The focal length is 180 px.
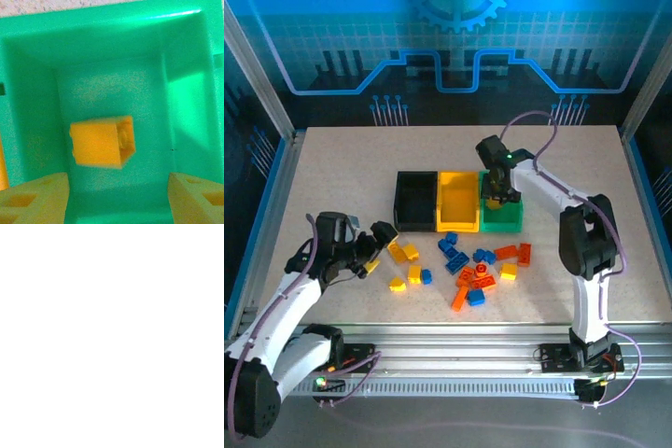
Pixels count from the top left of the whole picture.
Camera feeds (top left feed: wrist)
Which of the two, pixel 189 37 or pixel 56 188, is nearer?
pixel 56 188

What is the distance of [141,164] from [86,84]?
8.9cm

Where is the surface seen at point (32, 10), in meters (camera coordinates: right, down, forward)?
(-0.072, -0.093, 0.167)

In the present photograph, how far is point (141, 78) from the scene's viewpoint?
0.542ft

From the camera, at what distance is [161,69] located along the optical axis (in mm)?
163

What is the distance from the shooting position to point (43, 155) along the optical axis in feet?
0.39

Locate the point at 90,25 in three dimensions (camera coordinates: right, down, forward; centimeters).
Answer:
(-1.0, -4.2, 8.9)

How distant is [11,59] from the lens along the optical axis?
0.10m

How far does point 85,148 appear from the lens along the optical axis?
12.2 cm

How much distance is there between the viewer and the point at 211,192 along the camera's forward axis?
0.226 feet

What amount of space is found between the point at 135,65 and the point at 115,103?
0.04 metres

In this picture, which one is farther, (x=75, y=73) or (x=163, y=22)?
(x=75, y=73)

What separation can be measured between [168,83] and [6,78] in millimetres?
122

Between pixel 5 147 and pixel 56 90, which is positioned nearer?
pixel 5 147

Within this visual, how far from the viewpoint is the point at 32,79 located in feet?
0.40

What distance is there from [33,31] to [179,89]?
10.0cm

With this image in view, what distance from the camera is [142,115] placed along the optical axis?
0.17 m
